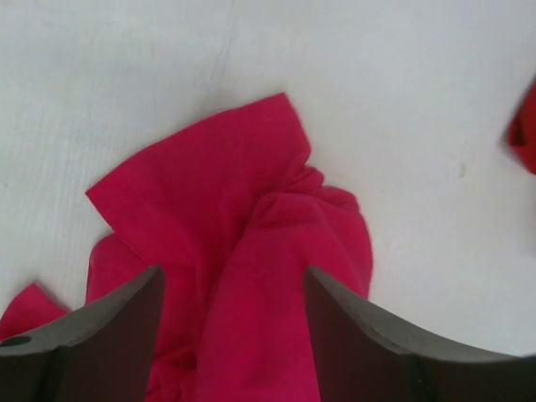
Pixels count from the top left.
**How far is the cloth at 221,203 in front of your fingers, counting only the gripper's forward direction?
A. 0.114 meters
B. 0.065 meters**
A.

